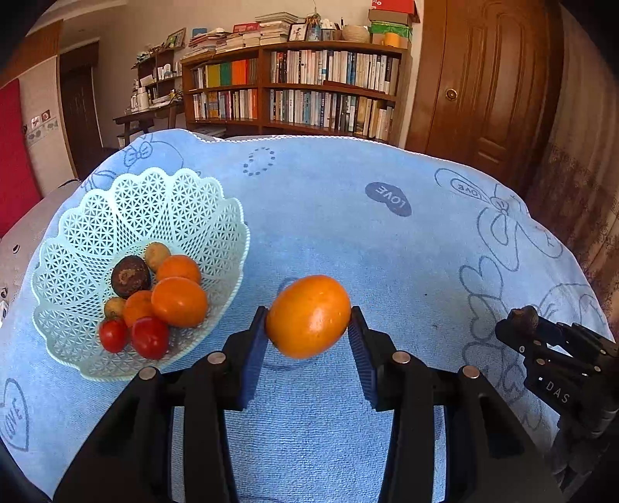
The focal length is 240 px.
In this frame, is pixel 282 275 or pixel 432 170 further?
pixel 432 170

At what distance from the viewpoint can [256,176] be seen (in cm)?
33.7

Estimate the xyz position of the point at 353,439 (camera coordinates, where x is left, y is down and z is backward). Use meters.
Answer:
(-0.030, 0.119, -0.117)

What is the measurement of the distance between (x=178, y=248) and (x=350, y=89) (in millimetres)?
1194

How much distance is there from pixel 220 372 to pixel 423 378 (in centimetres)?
6.5

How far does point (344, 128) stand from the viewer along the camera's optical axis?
3.892 feet

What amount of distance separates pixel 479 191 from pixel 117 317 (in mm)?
562

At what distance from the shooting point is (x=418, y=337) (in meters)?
0.172

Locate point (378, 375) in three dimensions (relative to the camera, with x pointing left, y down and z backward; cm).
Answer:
(-2.3, 3.9, -6.8)

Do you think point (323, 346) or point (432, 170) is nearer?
point (323, 346)

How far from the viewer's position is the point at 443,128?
3.422 ft

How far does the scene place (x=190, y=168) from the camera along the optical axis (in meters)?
0.336

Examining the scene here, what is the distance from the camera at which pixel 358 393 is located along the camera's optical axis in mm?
141

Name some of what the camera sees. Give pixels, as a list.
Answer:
- dark fruit [524,316]
- wooden door [484,85]
- white lattice basket [97,217]

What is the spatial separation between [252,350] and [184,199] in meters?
0.205

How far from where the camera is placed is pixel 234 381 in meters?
0.066

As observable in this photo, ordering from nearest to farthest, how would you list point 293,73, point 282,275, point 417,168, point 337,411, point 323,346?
point 323,346 < point 337,411 < point 282,275 < point 417,168 < point 293,73

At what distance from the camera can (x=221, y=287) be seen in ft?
0.534
